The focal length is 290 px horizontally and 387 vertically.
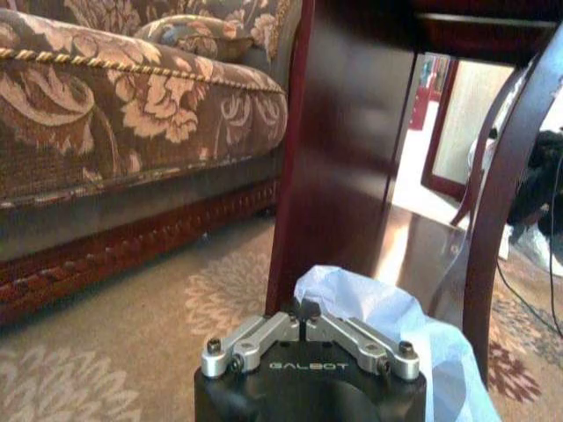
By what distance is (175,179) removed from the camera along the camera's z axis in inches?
30.74

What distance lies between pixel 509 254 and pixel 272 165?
4.400 feet

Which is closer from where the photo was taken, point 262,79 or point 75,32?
point 75,32

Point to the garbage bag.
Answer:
[396, 322]

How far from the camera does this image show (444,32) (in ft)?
3.42

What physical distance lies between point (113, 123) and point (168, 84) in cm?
14.5

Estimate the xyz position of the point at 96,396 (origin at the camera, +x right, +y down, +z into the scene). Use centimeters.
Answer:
(-35.5, 25.6, 53.3)

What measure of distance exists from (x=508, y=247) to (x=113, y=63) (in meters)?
1.92

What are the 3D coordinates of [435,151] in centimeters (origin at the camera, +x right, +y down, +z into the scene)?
(122.5, -38.9, 234.9)

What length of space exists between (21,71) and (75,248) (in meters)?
0.28

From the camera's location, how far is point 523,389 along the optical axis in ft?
2.45

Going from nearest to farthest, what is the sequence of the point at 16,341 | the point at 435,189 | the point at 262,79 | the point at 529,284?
the point at 16,341 → the point at 262,79 → the point at 529,284 → the point at 435,189

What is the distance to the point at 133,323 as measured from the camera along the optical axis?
68.5 cm

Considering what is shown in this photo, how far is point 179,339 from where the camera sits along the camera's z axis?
676 mm

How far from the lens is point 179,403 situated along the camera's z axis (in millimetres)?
557

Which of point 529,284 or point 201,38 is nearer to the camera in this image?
point 201,38

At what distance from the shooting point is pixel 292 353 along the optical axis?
0.446 ft

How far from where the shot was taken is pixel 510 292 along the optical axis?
1186mm
